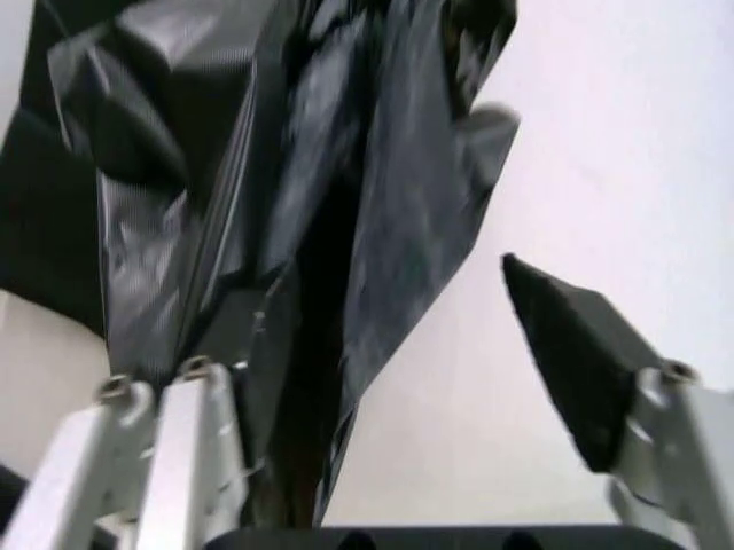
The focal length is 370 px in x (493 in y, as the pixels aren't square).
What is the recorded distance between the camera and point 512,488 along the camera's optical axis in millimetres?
376

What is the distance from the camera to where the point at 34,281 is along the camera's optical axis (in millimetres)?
294

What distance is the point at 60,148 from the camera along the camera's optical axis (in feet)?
0.90

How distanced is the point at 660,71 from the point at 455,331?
229 millimetres

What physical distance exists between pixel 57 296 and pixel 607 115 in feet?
1.52

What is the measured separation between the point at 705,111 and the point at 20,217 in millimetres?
551

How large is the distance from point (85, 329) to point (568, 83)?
449 mm

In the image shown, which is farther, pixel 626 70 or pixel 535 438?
pixel 535 438

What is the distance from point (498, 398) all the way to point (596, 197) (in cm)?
16.0

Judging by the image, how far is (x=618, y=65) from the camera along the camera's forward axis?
0.30m

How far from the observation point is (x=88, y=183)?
0.922ft

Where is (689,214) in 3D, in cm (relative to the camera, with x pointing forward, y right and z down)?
(32.2, 28.4, -3.9)

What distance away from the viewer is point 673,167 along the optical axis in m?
0.31

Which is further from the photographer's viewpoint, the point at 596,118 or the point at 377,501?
the point at 377,501

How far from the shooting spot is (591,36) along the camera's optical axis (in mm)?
293

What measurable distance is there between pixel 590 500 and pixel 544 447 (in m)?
0.07

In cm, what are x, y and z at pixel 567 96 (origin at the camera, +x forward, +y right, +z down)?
(30.2, 16.5, -10.9)

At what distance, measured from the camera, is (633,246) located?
32.7cm

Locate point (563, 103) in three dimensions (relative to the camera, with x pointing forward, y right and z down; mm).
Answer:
(303, 163, -105)

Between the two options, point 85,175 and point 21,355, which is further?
point 21,355

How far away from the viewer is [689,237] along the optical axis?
326 mm
